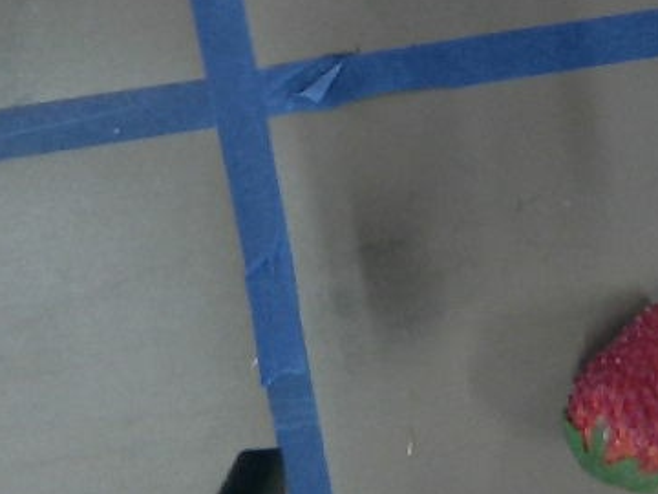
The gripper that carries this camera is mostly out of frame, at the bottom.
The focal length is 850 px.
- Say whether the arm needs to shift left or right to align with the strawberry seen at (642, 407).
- Right
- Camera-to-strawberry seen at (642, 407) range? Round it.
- Roughly 17 cm
